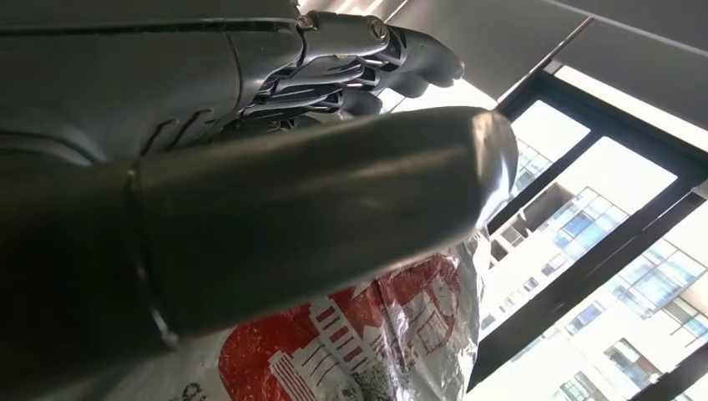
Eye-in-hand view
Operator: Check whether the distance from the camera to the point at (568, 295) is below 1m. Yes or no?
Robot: no
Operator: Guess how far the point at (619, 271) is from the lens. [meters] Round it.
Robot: ~1.7m
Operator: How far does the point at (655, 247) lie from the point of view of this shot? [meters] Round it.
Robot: ~1.6m
